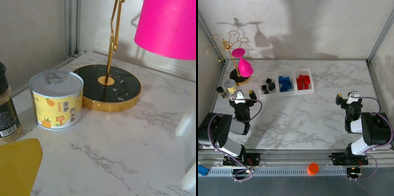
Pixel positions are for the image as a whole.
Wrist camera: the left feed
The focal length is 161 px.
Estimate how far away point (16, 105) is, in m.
0.27
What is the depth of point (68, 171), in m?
0.20
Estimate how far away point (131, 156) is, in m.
0.23
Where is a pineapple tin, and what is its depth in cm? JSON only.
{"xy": [56, 98], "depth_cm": 21.1}
